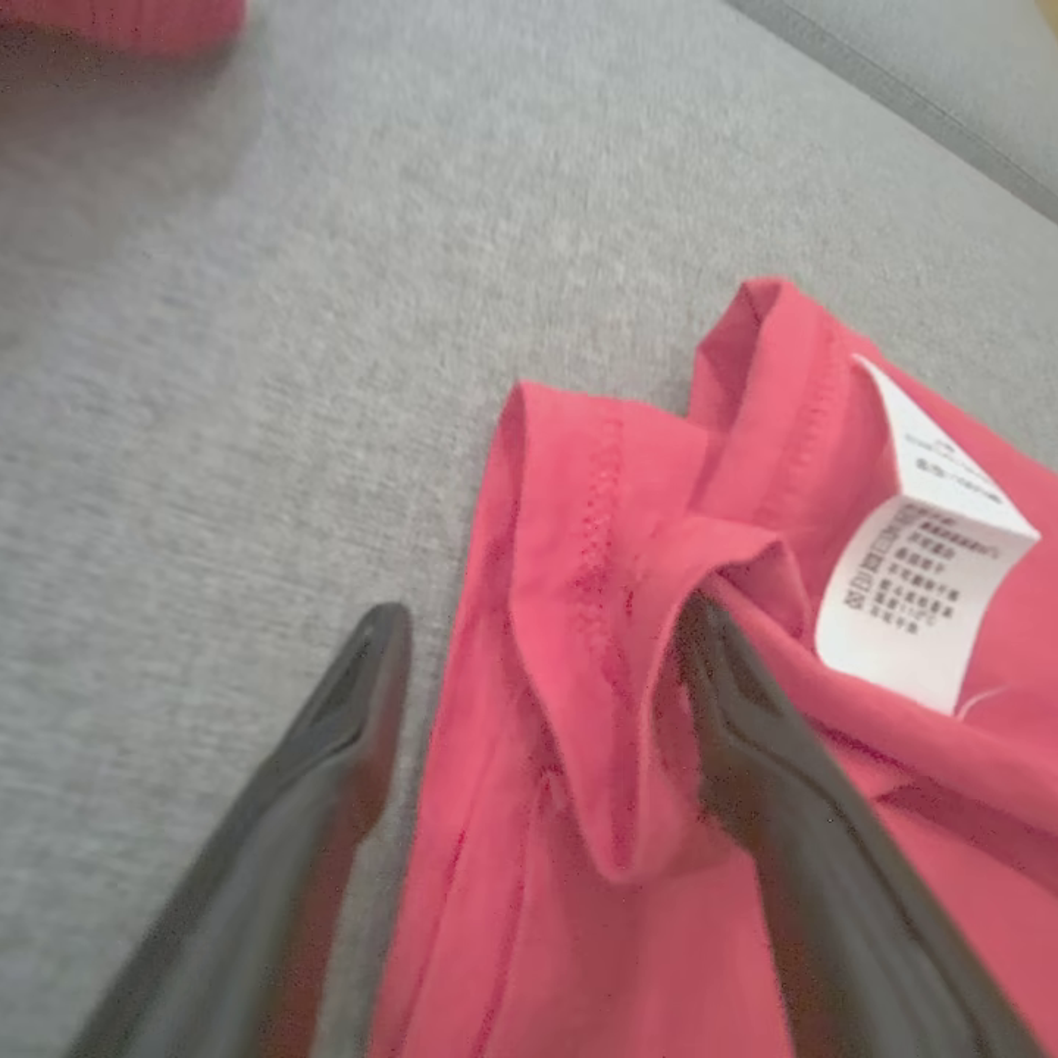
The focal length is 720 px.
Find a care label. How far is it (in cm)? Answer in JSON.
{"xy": [916, 575], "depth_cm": 11.1}
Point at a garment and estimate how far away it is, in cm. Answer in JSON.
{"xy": [998, 823], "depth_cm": 12.6}
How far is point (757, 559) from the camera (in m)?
0.11
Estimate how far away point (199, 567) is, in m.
0.10
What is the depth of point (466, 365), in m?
0.13
